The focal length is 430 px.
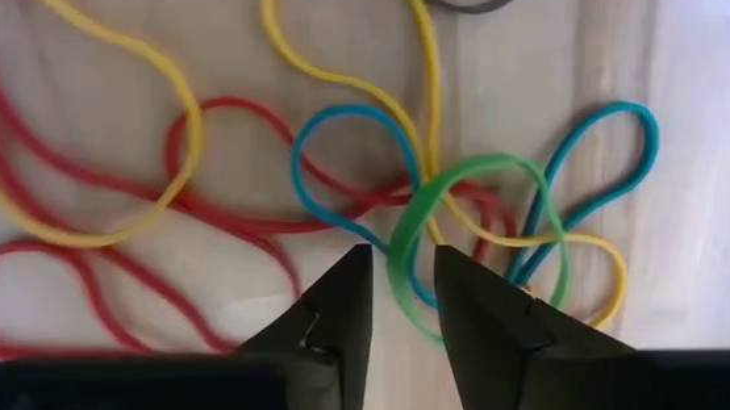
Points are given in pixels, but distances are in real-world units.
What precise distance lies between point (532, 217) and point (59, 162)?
0.120 meters

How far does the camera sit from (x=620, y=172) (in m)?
0.124

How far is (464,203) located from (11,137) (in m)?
0.108

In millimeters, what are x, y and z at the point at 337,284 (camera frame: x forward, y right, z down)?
(81, -5, 15)

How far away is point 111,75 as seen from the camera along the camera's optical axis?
9.1cm

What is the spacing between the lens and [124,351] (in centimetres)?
11.5

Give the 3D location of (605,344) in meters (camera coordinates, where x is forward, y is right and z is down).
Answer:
(0.062, 0.035, 0.021)

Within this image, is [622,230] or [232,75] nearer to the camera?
[232,75]

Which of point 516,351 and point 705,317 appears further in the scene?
point 705,317

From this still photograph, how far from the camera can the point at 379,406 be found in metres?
0.140

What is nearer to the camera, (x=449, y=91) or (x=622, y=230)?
(x=449, y=91)

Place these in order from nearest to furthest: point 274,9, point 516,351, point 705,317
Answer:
point 516,351
point 274,9
point 705,317

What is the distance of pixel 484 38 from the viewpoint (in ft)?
0.337

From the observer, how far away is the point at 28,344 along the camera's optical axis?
4.34 inches

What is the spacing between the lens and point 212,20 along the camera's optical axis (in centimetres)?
9.1

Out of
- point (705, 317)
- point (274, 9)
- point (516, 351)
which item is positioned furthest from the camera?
point (705, 317)

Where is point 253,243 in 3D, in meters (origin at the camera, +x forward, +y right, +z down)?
(0.111, -0.029, 0.010)

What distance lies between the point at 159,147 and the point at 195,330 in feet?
0.167

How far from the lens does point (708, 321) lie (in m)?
0.156

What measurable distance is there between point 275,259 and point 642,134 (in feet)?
0.360

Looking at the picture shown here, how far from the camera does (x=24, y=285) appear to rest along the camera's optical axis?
10.4cm

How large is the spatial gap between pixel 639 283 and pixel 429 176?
0.290 ft

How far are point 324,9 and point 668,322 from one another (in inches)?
6.20
